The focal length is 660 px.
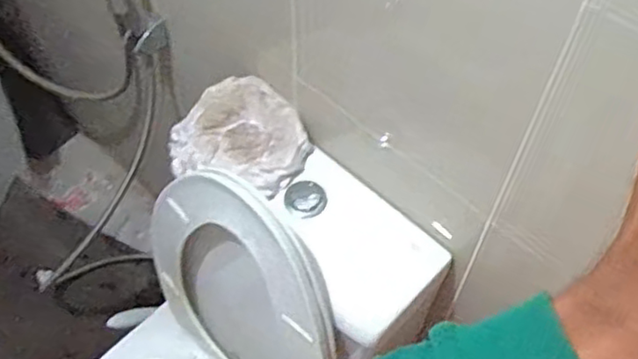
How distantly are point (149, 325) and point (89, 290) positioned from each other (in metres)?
0.384

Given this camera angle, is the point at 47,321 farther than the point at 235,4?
Yes

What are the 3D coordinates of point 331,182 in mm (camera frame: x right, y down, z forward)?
(17, 4, 854)

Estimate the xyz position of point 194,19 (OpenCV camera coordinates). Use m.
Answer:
(-0.200, -0.257, 1.059)

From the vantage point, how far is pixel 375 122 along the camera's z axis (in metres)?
0.859

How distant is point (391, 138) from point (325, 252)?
169 mm

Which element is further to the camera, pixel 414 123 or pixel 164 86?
pixel 164 86

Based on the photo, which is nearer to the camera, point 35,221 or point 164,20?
point 164,20

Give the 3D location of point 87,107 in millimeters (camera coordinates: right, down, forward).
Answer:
(-582, -180, 1655)

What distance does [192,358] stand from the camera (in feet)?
3.524

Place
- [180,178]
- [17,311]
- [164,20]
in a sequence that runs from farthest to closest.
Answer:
[17,311]
[164,20]
[180,178]

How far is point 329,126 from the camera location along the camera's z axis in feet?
2.833

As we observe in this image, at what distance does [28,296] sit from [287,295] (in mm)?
764

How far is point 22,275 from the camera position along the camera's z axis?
1.290 meters

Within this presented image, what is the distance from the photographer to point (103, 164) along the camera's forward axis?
1700 millimetres

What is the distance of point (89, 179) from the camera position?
5.422 feet

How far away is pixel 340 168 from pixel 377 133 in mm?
67

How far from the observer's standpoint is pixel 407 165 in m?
0.848

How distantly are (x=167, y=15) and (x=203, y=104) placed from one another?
21.1 centimetres

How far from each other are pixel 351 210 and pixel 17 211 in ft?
2.640

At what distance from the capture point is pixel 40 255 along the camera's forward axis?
1350 millimetres

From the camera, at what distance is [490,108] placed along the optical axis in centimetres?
80.3

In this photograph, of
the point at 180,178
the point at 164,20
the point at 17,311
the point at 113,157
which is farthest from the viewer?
the point at 113,157
